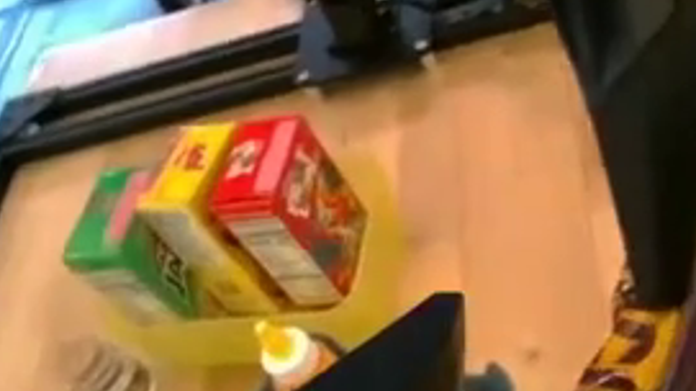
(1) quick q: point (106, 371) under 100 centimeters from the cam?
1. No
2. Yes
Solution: 2
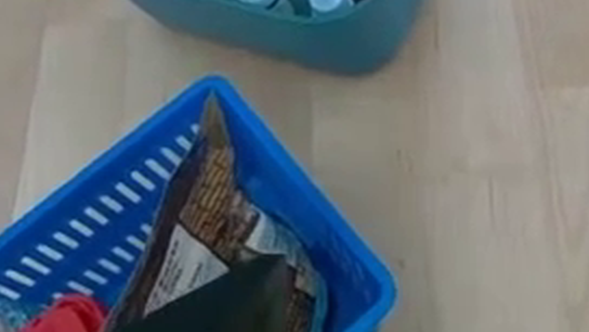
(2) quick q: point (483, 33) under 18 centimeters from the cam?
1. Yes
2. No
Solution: 2
